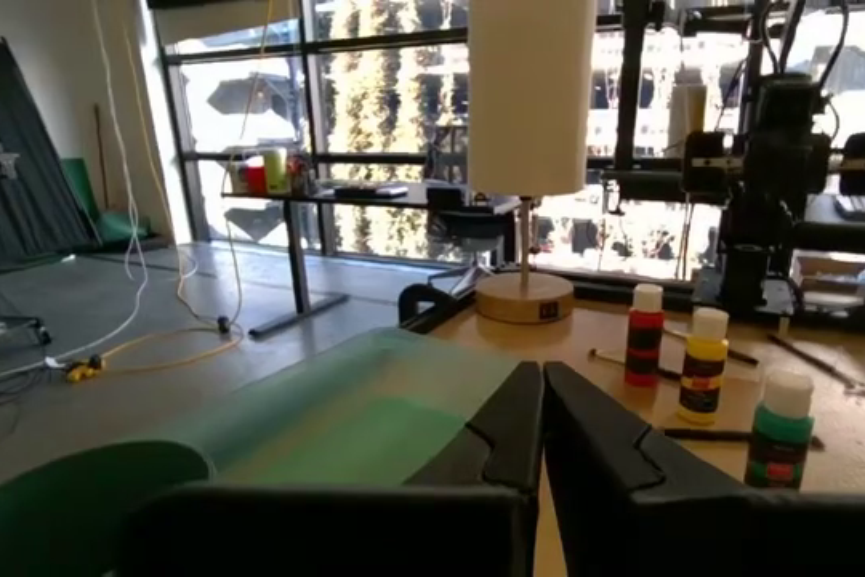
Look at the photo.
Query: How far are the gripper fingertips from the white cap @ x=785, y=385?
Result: It measures 0.274 m.
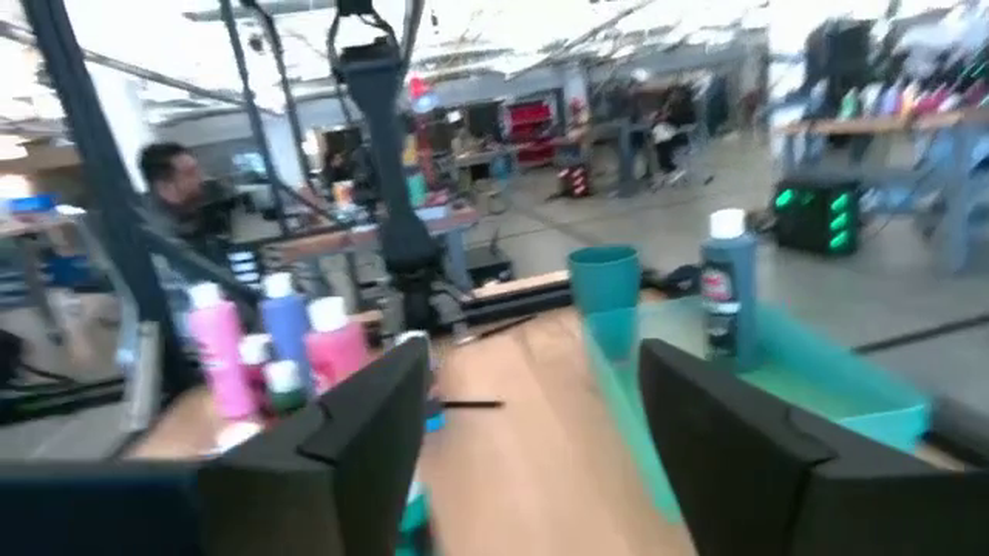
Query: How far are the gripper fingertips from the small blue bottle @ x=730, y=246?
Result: It measures 0.439 m.
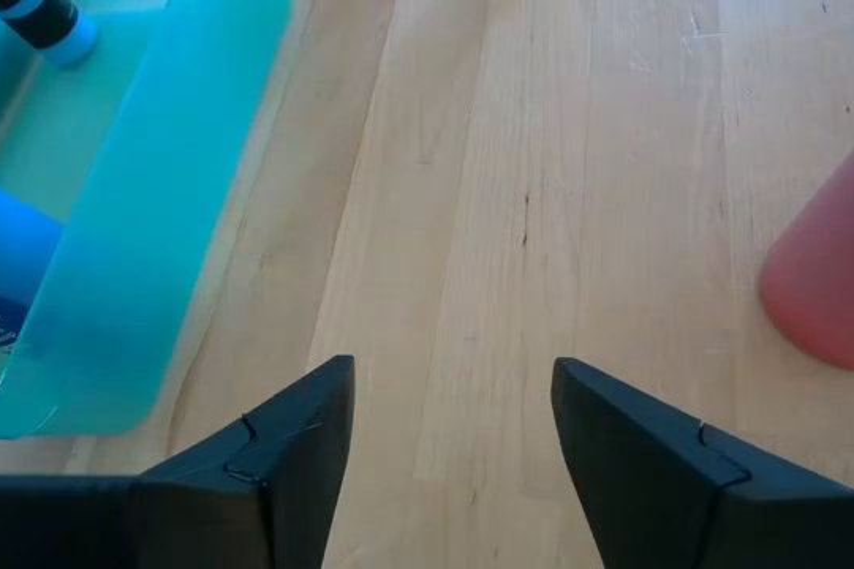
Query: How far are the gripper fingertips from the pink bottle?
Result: It measures 0.099 m.
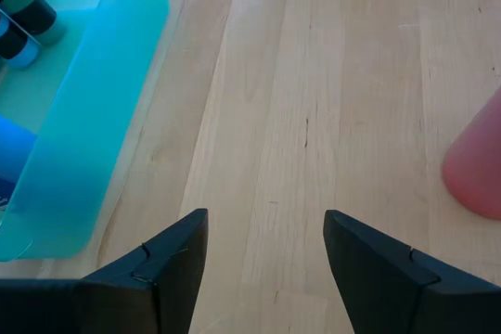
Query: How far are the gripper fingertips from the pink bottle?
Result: It measures 0.098 m.
